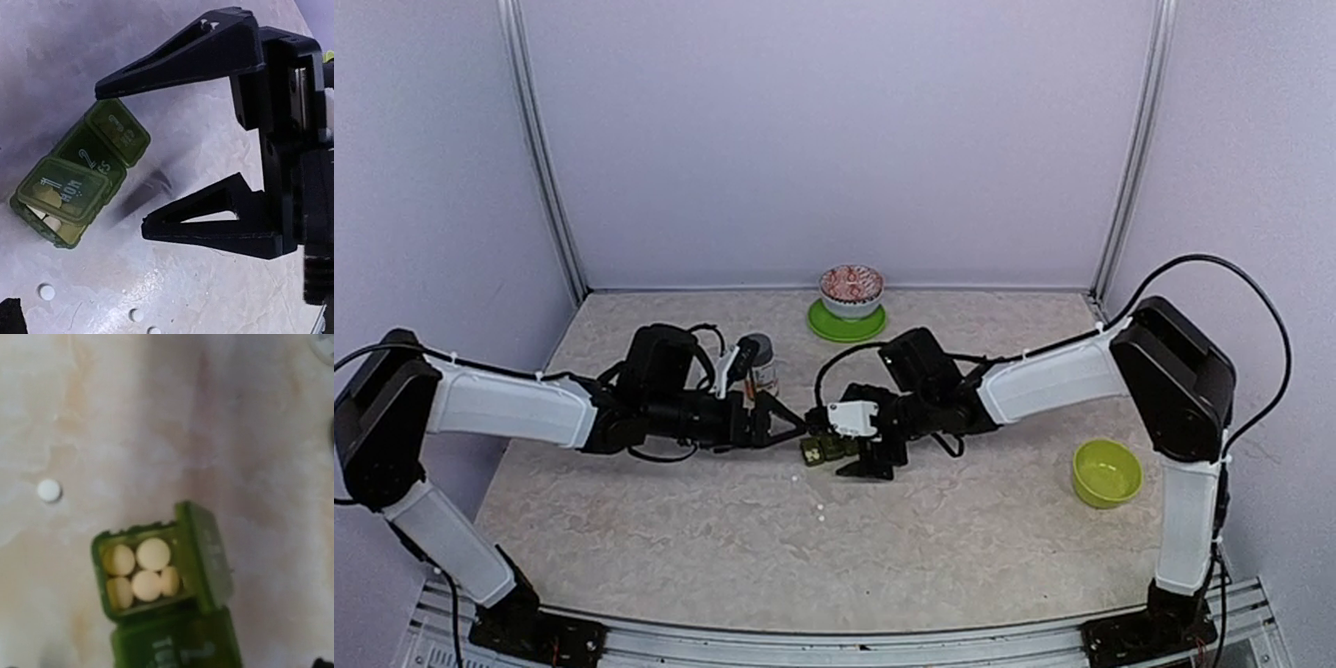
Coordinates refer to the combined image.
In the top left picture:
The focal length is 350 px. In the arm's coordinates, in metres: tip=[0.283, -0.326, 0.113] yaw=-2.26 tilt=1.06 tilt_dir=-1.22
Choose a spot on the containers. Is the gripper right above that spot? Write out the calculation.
Containers: pixel (80, 174)
Spot straight below the gripper: (42, 301)
Offset right in the image ≈ -0.002 m
Offset up in the image ≈ 0.059 m
Image right, in the arm's axes = (cos(yaw), sin(yaw)) = (cos(-2.26), sin(-2.26)) = (-0.636, -0.772)
Image up, in the arm's axes = (-sin(yaw), cos(yaw)) = (0.772, -0.636)
Move = offset right × image right + offset up × image up = -0.002 × (-0.636, -0.772) + 0.059 × (0.772, -0.636) = (0.047, -0.036) m
Goal = tip + move = (0.283, -0.326) + (0.047, -0.036) = (0.330, -0.362) m
Length of the move = √(0.047² + (-0.036)²) = 0.059 m
Lined up (within 0.02 m)? 0.059 ≥ 0.02, so no
